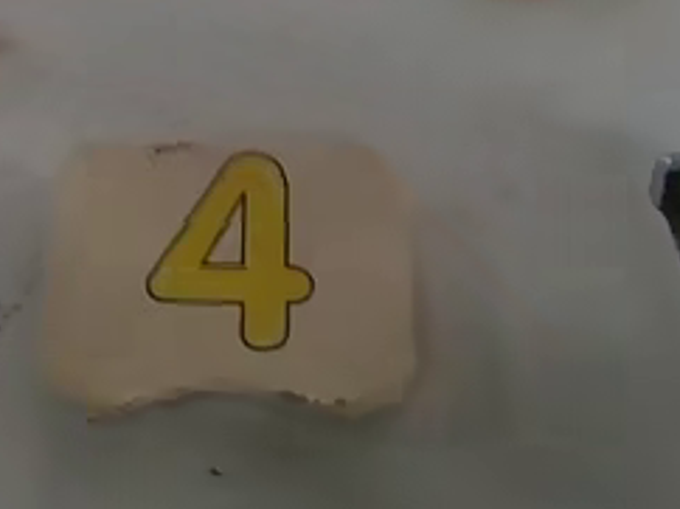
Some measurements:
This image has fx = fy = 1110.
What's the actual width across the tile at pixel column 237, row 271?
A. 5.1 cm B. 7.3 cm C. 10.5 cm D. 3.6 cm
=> D
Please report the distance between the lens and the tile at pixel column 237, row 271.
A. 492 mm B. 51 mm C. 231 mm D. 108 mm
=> D
